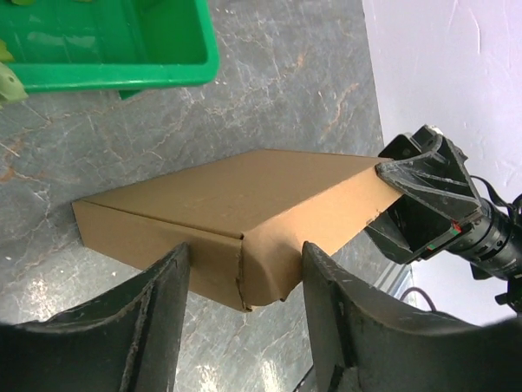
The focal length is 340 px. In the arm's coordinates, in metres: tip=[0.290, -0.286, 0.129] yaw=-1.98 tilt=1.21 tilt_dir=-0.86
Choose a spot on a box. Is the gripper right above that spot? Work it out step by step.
Box: pixel (245, 210)
Going straight down, the gripper lands at: (244, 253)
Error right in the image ≈ 0.006 m
Error up in the image ≈ 0.020 m
Image right, in the arm's axes = (cos(yaw), sin(yaw)) = (cos(-1.98), sin(-1.98)) = (-0.398, -0.917)
Image up, in the arm's axes = (-sin(yaw), cos(yaw)) = (0.917, -0.398)
Move = error right · image right + error up · image up = 0.006 · (-0.398, -0.917) + 0.020 · (0.917, -0.398) = (0.016, -0.013) m
Target = tip + move = (0.290, -0.286) + (0.016, -0.013) = (0.306, -0.299) m
Length of the move = √(0.016² + (-0.013)²) = 0.021 m
Lined up (within 0.02 m)? 0.021 ≥ 0.02, so no
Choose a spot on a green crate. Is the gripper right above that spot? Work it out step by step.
Green crate: pixel (69, 45)
Going straight down, the gripper lands at: (244, 253)
Error right in the image ≈ -0.037 m
Error up in the image ≈ 0.130 m
Image right, in the arm's axes = (cos(yaw), sin(yaw)) = (cos(-1.98), sin(-1.98)) = (-0.398, -0.917)
Image up, in the arm's axes = (-sin(yaw), cos(yaw)) = (0.917, -0.398)
Move = error right · image right + error up · image up = -0.037 · (-0.398, -0.917) + 0.130 · (0.917, -0.398) = (0.134, -0.018) m
Target = tip + move = (0.290, -0.286) + (0.134, -0.018) = (0.424, -0.304) m
Length of the move = √(0.134² + (-0.018)²) = 0.135 m
Lined up (within 0.02 m)? 0.135 ≥ 0.02, so no
